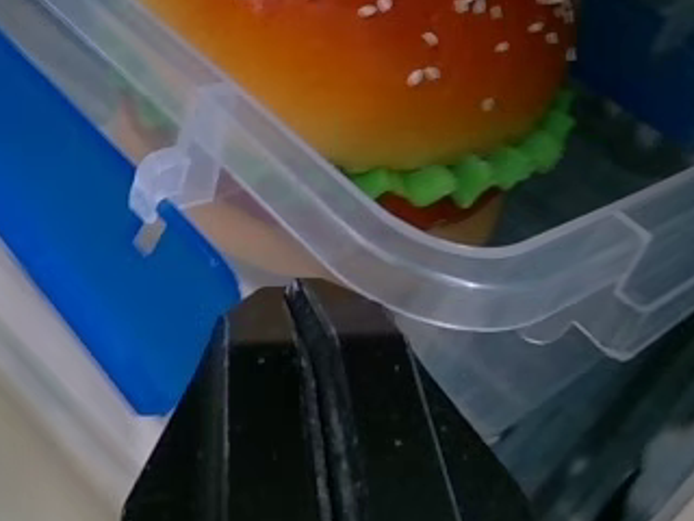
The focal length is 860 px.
Are the camera and the surface at (645, 255) separated by more than 200mm?
A) Yes
B) No
B
Which is closer: the surface at (76, 159), the surface at (311, 103)?
A) the surface at (76, 159)
B) the surface at (311, 103)
A
Give the depth of the surface at (335, 213) relative to the camera.
A) 103mm
B) 37mm
C) 62mm
D) 22mm
A
Which one is farther, camera-wise: the surface at (354, 305) or the surface at (63, 233)?
A) the surface at (354, 305)
B) the surface at (63, 233)
B
What's the length of the vector from the surface at (354, 305) to the surface at (311, 103)?
A) 81mm
B) 160mm
A
From this vantage point, how far off is the surface at (521, 300)?
A) 104mm
B) 171mm
A
